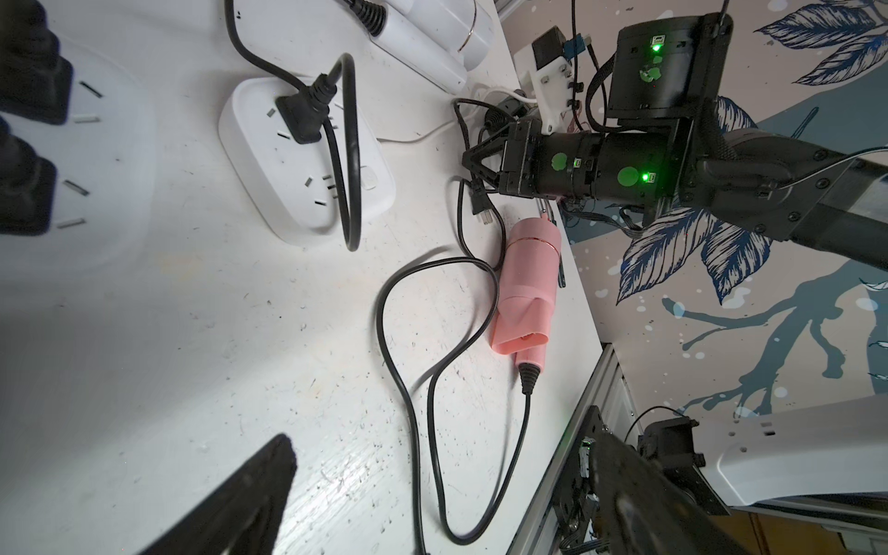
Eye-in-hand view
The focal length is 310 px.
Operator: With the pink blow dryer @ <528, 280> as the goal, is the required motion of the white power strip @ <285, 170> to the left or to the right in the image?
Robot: right
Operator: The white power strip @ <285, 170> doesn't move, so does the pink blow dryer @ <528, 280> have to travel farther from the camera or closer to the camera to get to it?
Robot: closer
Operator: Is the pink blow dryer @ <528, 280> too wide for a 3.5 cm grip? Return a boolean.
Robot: true
